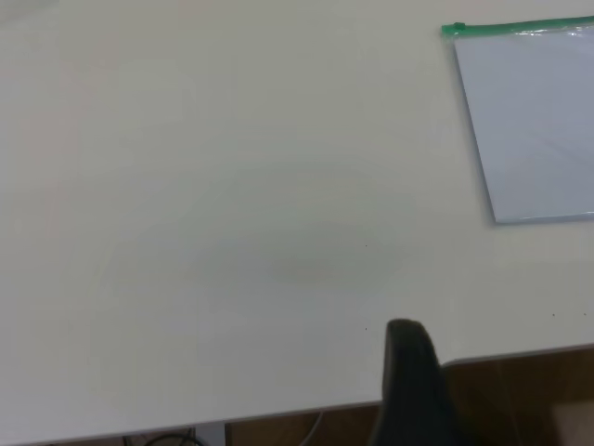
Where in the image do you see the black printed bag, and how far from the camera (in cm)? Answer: I can't tell, because I don't see any black printed bag.
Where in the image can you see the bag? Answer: (538, 122)
